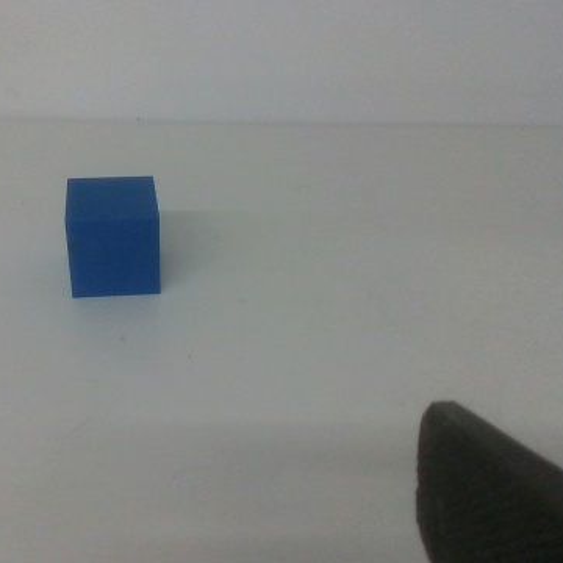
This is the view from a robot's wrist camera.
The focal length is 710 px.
What would you say the width of the blue cube is in cm? Use a full sentence.
From the image, the width of the blue cube is estimated at 4.9 cm.

Could you estimate how far the blue cube is from the camera in cm? Use a full sentence.
Seen from the camera, the blue cube lies at a depth of 37.8 cm.

